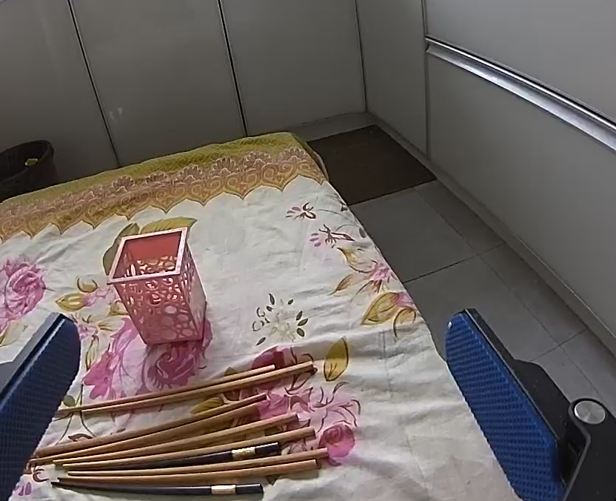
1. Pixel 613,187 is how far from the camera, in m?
0.574 m
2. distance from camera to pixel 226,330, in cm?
49.4 cm
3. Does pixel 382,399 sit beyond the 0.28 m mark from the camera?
Yep
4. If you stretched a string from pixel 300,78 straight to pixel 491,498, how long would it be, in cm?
124.9 cm
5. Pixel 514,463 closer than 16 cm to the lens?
Yep
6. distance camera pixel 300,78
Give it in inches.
51.8 in
